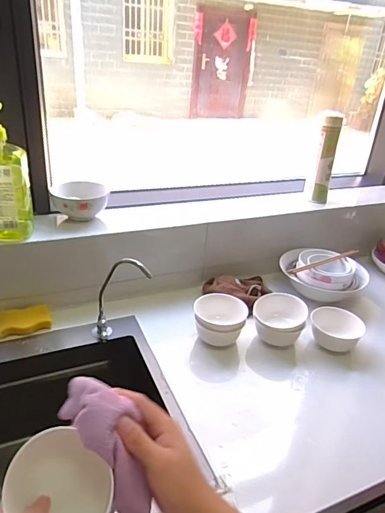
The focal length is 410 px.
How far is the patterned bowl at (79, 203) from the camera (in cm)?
98.9
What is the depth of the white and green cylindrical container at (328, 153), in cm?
119.9
